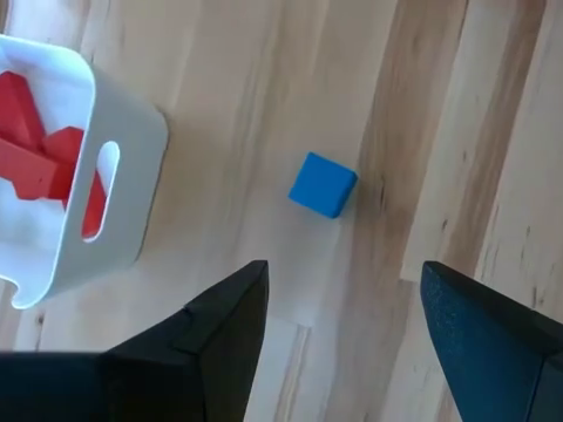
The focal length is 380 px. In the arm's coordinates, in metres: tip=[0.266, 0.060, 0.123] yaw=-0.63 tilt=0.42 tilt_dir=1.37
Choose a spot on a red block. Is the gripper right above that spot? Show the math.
Red block: at (5, 93)
Going straight down, the gripper lands at: (373, 251)
Offset right in the picture: about -0.262 m
Offset up in the picture: about 0.116 m
Picture right, in the arm's axes = (cos(yaw), sin(yaw)) = (cos(-0.63), sin(-0.63)) = (0.808, -0.589)
Picture up, in the arm's axes = (-sin(yaw), cos(yaw)) = (0.589, 0.808)
Move = offset right * picture right + offset up * picture up = -0.262 * (0.808, -0.589) + 0.116 * (0.589, 0.808) = (-0.143, 0.248) m
Goal = tip + move = (0.266, 0.060) + (-0.143, 0.248) = (0.123, 0.308) m
Length of the move = sqrt((-0.143)^2 + 0.248^2) = 0.286 m
Lined up (within 0.02 m)? 0.286 >= 0.02, so no
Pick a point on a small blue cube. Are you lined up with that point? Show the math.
Small blue cube: at (326, 181)
Going straight down, the gripper lands at: (373, 251)
Offset right in the picture: about -0.025 m
Offset up in the picture: about 0.043 m
Picture right, in the arm's axes = (cos(yaw), sin(yaw)) = (cos(-0.63), sin(-0.63)) = (0.808, -0.589)
Picture up, in the arm's axes = (-sin(yaw), cos(yaw)) = (0.589, 0.808)
Move = offset right * picture right + offset up * picture up = -0.025 * (0.808, -0.589) + 0.043 * (0.589, 0.808) = (0.005, 0.049) m
Goal = tip + move = (0.266, 0.060) + (0.005, 0.049) = (0.271, 0.109) m
Length of the move = sqrt(0.005^2 + 0.049^2) = 0.049 m
Lined up (within 0.02 m)? 0.049 >= 0.02, so no
